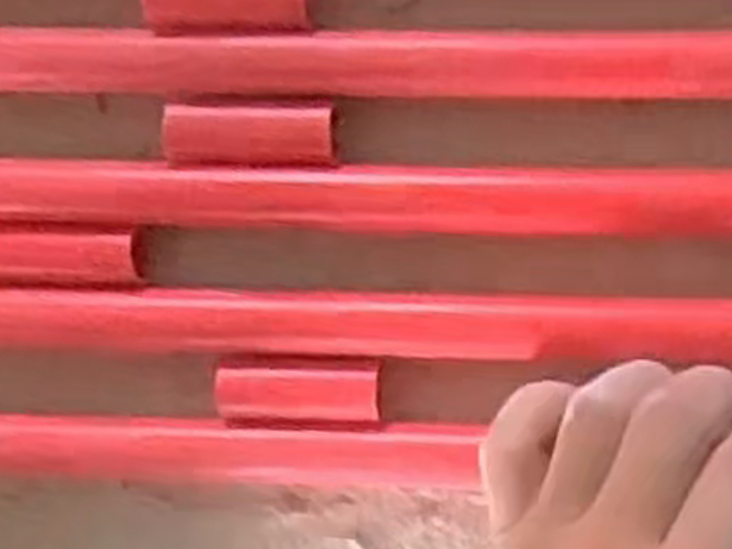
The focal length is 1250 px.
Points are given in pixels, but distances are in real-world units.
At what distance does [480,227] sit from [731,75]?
0.091 m

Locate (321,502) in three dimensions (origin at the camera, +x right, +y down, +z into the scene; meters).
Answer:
(-0.014, 0.077, 0.425)

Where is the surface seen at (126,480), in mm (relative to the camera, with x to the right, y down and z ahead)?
(-80, 69, 431)

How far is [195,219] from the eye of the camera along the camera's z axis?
1.297 feet

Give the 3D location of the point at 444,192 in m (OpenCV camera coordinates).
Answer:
(0.026, -0.026, 0.399)

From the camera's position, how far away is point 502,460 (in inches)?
14.81

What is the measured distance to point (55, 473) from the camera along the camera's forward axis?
1.420ft

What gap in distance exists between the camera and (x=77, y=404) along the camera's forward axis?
1.525 feet

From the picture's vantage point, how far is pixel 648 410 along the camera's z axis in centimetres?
35.2

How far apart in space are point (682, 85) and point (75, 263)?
0.200 metres

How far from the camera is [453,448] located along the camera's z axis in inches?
15.95

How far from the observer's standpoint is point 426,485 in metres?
0.416

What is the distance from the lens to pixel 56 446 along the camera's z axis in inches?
16.96

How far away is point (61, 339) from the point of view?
1.353ft

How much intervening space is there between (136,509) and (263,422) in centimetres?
5.9
